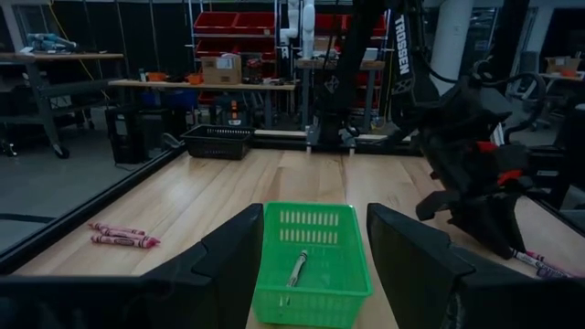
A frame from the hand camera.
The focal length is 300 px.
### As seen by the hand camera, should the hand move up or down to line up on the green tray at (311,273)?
down

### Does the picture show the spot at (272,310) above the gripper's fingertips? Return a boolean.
false

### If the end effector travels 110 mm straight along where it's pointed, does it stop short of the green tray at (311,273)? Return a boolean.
true

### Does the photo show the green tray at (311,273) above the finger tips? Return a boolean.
false

